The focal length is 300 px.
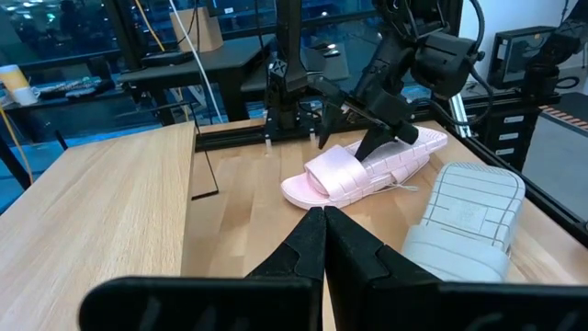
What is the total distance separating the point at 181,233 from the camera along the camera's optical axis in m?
0.250

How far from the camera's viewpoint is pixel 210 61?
100.2 centimetres

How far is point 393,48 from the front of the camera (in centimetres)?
42.6

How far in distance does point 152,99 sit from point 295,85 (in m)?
0.653

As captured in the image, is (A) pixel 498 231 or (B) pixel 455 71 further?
(B) pixel 455 71

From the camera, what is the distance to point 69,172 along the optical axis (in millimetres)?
380

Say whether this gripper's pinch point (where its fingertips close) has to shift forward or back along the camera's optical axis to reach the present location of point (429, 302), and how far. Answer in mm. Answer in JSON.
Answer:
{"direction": "back", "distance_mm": 72}

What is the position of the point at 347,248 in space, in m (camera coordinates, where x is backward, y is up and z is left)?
(-0.072, -0.019, -0.012)

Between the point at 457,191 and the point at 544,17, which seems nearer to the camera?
the point at 457,191

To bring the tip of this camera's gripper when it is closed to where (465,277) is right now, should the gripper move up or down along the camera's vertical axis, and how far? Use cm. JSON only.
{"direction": "down", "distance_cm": 8.5}

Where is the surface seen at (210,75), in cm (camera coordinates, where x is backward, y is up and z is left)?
(-95.1, 29.7, 27.5)

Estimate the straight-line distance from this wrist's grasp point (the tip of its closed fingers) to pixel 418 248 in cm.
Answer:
25.0

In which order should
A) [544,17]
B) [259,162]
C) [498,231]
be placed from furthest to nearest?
[544,17] > [259,162] > [498,231]

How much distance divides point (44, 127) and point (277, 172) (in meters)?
2.949

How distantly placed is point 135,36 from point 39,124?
7.344 feet

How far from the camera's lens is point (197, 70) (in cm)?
95.0

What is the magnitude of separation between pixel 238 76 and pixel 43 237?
0.772m

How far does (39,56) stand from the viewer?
2.709 m

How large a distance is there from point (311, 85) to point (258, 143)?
0.314 meters

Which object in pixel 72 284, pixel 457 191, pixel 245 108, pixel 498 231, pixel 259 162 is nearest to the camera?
pixel 72 284

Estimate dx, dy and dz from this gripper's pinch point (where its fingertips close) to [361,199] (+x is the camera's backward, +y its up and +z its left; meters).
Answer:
(-0.384, -0.031, -0.098)

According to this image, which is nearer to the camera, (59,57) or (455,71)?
(455,71)

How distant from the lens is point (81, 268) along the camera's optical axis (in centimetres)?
23.0

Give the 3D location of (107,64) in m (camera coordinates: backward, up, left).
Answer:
(-2.782, 0.980, 1.782)

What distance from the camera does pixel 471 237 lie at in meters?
0.320

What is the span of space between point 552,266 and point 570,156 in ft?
5.868

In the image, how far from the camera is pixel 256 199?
20.85 inches
